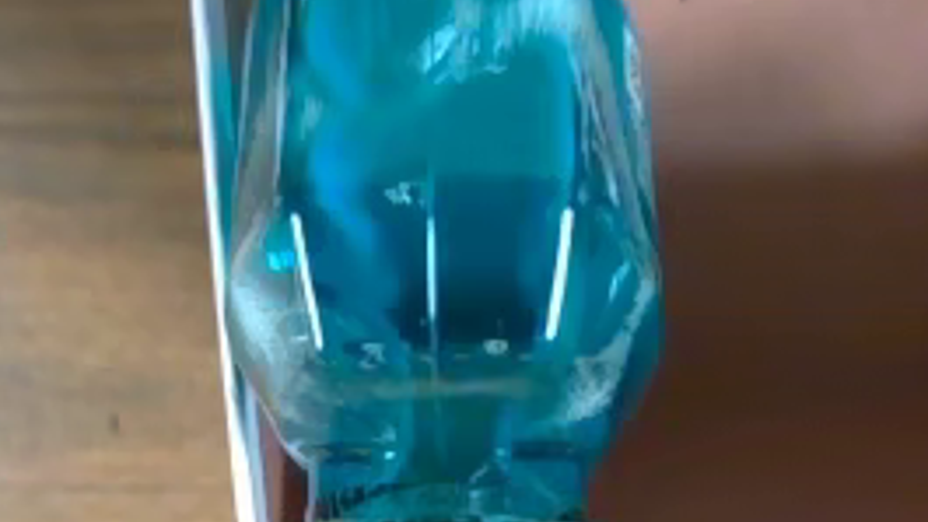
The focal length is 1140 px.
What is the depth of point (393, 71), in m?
0.083
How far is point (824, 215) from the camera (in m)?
0.220
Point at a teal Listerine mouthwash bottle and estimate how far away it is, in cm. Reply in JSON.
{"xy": [442, 218], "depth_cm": 8.1}
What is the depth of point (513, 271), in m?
0.081
